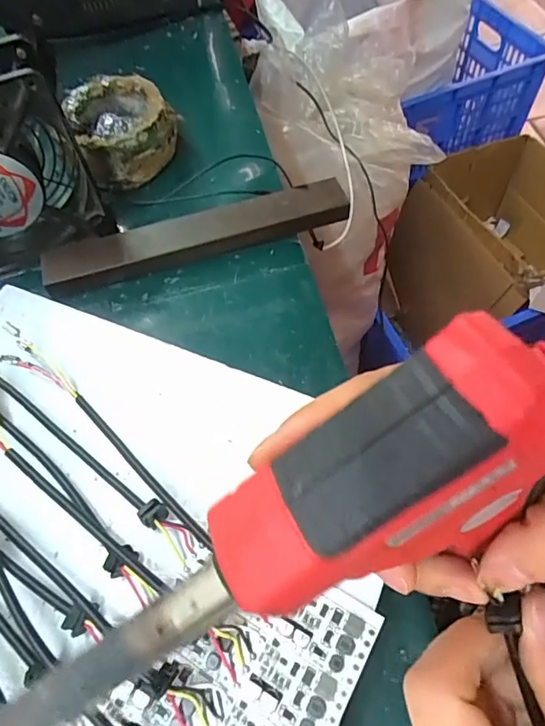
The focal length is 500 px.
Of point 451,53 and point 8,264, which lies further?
point 451,53

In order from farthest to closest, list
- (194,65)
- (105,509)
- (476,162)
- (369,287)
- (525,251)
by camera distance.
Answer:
(525,251) → (476,162) → (369,287) → (194,65) → (105,509)

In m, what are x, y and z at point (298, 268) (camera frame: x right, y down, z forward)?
(0.018, -0.063, 0.334)

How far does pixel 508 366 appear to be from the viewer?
98mm

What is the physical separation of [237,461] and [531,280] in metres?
0.78

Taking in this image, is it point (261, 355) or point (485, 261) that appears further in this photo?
point (485, 261)

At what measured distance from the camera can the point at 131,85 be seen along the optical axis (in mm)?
386

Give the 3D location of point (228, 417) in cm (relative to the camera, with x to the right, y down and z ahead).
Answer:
(-2.2, 2.7, 25.1)

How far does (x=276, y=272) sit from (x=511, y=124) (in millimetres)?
1057

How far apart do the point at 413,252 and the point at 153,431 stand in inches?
31.88

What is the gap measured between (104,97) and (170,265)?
0.531 ft

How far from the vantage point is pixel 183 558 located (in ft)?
0.71

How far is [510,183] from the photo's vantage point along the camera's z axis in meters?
1.10

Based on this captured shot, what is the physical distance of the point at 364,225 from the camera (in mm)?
695

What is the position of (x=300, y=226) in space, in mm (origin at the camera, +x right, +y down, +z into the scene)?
(19, -94, 344)

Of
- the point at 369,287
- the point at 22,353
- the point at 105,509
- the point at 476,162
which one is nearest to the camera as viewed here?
the point at 105,509

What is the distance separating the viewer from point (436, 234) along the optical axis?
3.088 feet

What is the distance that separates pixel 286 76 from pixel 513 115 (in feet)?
2.33

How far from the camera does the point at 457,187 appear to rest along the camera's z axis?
111.2cm

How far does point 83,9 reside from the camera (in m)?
0.46

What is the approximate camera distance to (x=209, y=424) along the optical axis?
250mm

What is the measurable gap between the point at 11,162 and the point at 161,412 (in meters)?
0.17

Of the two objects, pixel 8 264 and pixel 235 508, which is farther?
pixel 8 264
